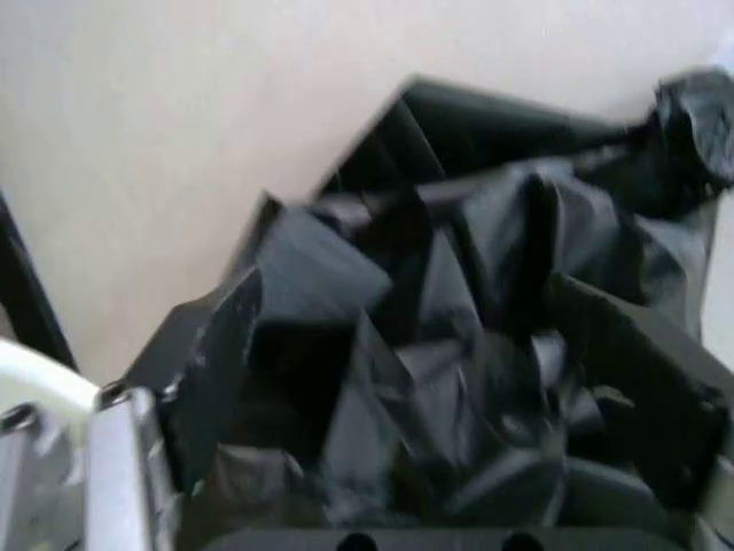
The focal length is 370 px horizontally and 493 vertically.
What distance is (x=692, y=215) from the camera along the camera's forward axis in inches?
9.58

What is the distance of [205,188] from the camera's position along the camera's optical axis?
1.243 ft

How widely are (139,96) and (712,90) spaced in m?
0.502

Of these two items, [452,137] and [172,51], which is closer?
[452,137]

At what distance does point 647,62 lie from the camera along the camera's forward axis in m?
0.285

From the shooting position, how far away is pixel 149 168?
396 mm

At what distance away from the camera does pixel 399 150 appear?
0.890ft

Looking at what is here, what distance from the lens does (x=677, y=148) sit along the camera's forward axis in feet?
0.792

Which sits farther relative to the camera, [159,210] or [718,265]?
[159,210]

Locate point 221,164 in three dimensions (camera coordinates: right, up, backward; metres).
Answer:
(-0.140, 0.088, -0.375)

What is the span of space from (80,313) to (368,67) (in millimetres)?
374

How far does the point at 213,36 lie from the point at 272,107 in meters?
0.091

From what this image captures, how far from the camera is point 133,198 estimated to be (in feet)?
1.315

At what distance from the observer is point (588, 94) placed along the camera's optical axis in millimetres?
295

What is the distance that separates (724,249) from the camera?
0.890 feet

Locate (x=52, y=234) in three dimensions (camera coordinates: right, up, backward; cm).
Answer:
(-35.7, 4.0, -42.8)

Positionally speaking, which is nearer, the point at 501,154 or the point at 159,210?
the point at 501,154

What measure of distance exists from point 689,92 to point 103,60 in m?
0.543

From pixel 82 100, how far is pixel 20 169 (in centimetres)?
10.6

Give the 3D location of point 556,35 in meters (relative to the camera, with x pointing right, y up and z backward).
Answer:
(0.162, 0.152, -0.302)

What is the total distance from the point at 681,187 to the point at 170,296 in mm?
443
